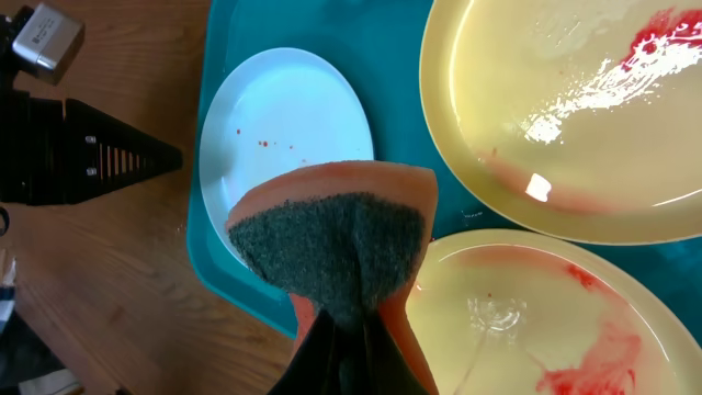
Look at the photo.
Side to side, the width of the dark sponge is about 4 cm.
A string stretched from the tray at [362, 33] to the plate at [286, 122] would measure 9 cm.
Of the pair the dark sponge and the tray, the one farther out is the tray.
